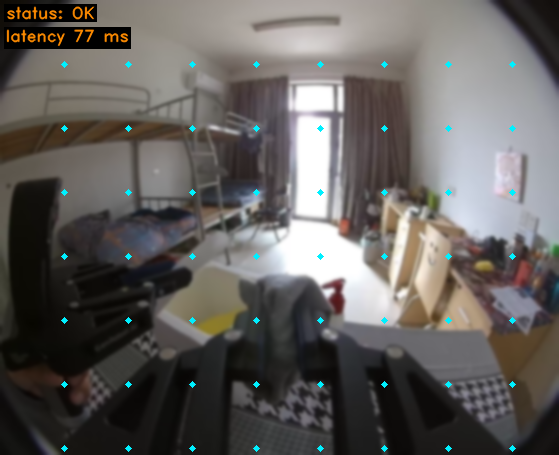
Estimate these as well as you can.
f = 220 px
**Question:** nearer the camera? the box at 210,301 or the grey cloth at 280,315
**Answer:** Closer: the grey cloth

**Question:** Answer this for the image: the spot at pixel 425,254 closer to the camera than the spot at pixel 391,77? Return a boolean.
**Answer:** true

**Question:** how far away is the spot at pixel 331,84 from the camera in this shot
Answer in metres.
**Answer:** It's 3.00 meters away.

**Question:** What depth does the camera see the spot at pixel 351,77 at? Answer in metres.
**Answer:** Approximately 2.71 meters.

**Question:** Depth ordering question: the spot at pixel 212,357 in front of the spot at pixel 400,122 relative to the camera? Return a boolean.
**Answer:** true

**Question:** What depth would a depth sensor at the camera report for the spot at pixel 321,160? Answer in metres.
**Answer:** I'd estimate 3.52 meters.

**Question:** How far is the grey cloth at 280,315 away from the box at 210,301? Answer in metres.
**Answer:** My estimate is 0.34 meters.

